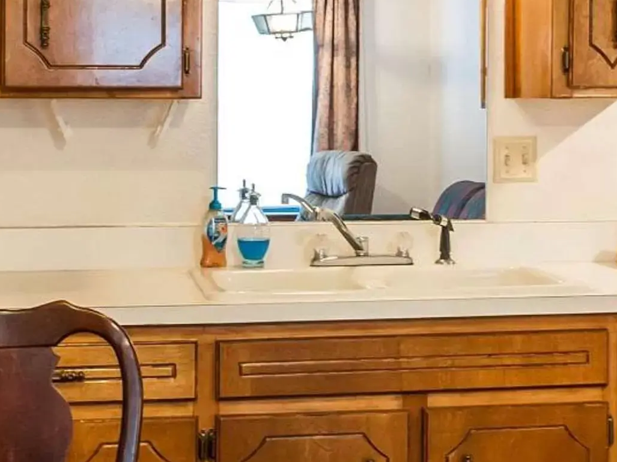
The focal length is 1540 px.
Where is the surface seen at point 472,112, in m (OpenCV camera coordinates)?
(0.43, -0.31, 3.98)

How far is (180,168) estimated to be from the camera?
3.89 meters

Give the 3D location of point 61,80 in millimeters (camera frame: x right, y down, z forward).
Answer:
(-554, -340, 3520)

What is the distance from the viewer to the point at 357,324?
131 inches

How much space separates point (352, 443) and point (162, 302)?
508 millimetres

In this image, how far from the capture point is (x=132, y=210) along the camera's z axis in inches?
153

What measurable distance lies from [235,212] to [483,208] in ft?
2.10

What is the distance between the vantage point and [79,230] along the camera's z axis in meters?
3.86

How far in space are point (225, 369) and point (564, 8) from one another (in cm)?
117

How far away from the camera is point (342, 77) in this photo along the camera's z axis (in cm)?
395

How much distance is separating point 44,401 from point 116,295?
964 mm

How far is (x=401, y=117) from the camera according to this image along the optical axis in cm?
397

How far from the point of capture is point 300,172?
393 cm

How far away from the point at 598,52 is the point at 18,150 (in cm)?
143

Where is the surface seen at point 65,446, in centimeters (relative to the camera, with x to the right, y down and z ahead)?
(-37, 33, 243)

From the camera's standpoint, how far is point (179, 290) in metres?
3.45

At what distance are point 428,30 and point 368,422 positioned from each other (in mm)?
1127

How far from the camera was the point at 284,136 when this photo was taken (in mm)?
3914
